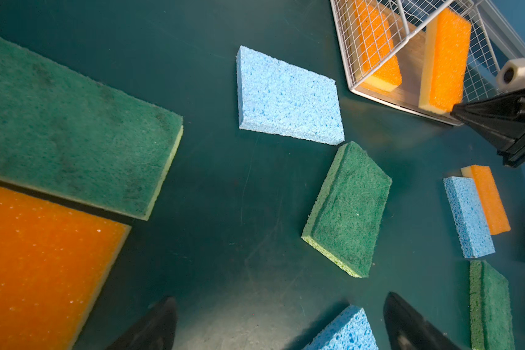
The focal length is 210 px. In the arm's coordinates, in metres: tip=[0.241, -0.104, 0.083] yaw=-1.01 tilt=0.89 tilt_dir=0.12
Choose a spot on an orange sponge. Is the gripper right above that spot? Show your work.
Orange sponge: pixel (54, 247)
Spot straight below the gripper: (236, 274)
Offset right in the picture ≈ -0.100 m
Offset up in the picture ≈ 0.019 m
Picture right, in the arm's axes = (cos(yaw), sin(yaw)) = (cos(-1.01), sin(-1.01)) = (0.532, -0.847)
Picture up, in the arm's axes = (-sin(yaw), cos(yaw)) = (0.847, 0.532)
Move = offset right × picture right + offset up × picture up = -0.100 × (0.532, -0.847) + 0.019 × (0.847, 0.532) = (-0.037, 0.095) m
Goal = tip + move = (0.241, -0.104) + (-0.037, 0.095) = (0.204, -0.009) m
Distance to move = √((-0.037)² + 0.095²) = 0.102 m
Lined up (within 0.02 m)? 0.102 ≥ 0.02, so no
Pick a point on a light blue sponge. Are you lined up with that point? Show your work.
Light blue sponge: pixel (346, 333)
Spot straight below the gripper: (236, 274)
Offset right in the picture ≈ 0.090 m
Offset up in the picture ≈ -0.046 m
Picture right, in the arm's axes = (cos(yaw), sin(yaw)) = (cos(-1.01), sin(-1.01)) = (0.532, -0.847)
Picture up, in the arm's axes = (-sin(yaw), cos(yaw)) = (0.847, 0.532)
Move = offset right × picture right + offset up × picture up = 0.090 × (0.532, -0.847) + (-0.046) × (0.847, 0.532) = (0.009, -0.101) m
Goal = tip + move = (0.241, -0.104) + (0.009, -0.101) = (0.250, -0.205) m
Distance to move = √(0.009² + (-0.101)²) = 0.101 m
Lined up (within 0.02 m)? 0.101 ≥ 0.02, so no
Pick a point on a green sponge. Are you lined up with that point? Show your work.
Green sponge: pixel (342, 227)
Spot straight below the gripper: (236, 274)
Offset right in the picture ≈ 0.090 m
Offset up in the picture ≈ 0.034 m
Picture right, in the arm's axes = (cos(yaw), sin(yaw)) = (cos(-1.01), sin(-1.01)) = (0.532, -0.847)
Picture up, in the arm's axes = (-sin(yaw), cos(yaw)) = (0.847, 0.532)
Move = offset right × picture right + offset up × picture up = 0.090 × (0.532, -0.847) + 0.034 × (0.847, 0.532) = (0.077, -0.058) m
Goal = tip + move = (0.241, -0.104) + (0.077, -0.058) = (0.318, -0.162) m
Distance to move = √(0.077² + (-0.058)²) = 0.096 m
Lined up (within 0.02 m)? 0.096 ≥ 0.02, so no
